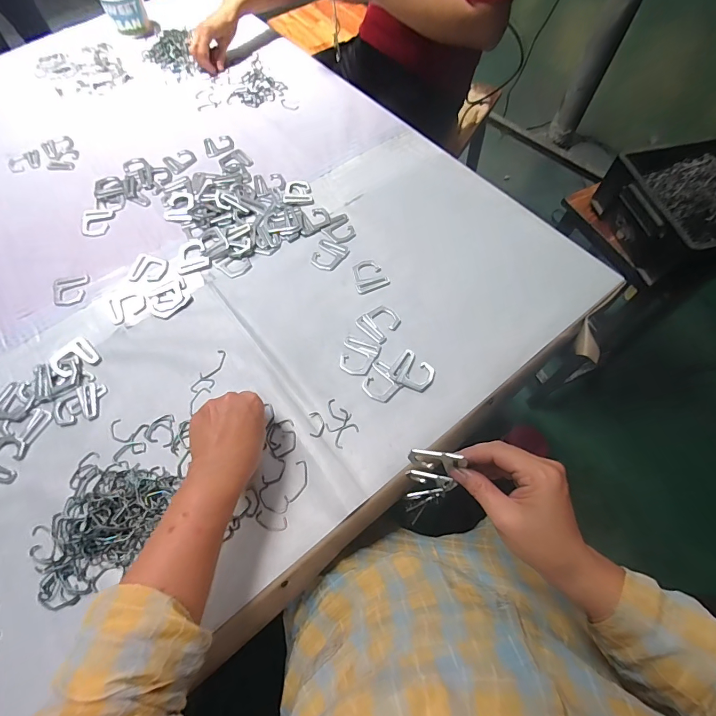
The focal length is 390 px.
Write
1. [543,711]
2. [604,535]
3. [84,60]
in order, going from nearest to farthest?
[543,711] → [84,60] → [604,535]

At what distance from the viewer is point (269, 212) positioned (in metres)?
0.614

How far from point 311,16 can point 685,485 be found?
79.32 inches

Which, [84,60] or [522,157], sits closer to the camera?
[84,60]

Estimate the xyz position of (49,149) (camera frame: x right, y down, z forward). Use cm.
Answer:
(-55.5, -37.6, 70.2)

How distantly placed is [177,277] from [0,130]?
21.33 inches

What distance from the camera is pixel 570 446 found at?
122.3cm

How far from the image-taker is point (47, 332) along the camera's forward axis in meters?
0.535

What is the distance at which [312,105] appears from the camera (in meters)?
0.730

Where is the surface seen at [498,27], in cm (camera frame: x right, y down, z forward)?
(24.1, -56.8, 67.1)

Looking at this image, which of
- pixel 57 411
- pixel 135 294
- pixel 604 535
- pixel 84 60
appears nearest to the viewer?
pixel 57 411

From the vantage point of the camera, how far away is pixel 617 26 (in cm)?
135.4

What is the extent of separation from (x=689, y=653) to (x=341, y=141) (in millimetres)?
756

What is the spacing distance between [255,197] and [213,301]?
199mm

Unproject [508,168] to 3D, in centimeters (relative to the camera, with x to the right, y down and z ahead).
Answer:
(66.4, -83.6, 172.4)

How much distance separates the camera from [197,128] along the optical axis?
714 millimetres

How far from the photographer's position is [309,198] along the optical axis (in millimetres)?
632

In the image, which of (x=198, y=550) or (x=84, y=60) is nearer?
(x=198, y=550)

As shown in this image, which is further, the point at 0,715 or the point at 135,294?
the point at 135,294

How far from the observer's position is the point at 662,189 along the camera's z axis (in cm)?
71.5

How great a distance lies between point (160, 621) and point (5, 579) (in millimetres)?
258

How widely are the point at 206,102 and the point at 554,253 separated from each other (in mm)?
695

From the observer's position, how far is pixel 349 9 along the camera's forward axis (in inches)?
48.74
